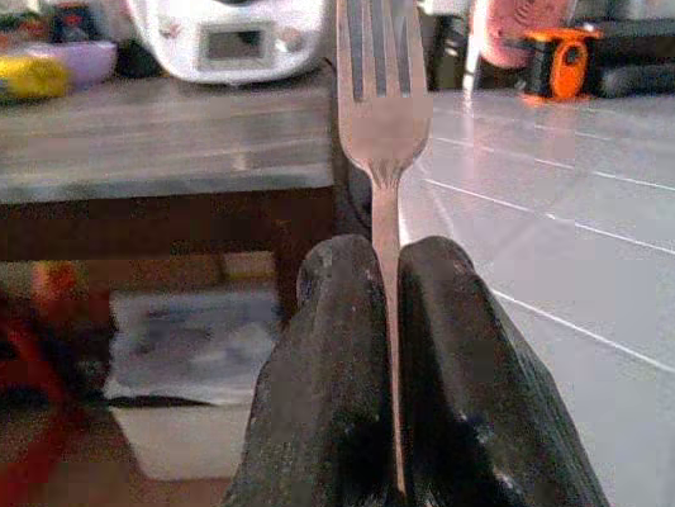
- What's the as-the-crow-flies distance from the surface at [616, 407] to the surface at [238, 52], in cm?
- About 73.8 cm
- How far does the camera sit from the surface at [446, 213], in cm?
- About 35.8 cm
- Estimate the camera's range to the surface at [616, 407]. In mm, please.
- About 193 mm
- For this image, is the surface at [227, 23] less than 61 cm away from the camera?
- No
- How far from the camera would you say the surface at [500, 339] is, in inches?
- About 2.7 in
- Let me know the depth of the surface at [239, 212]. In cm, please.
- About 48.9 cm
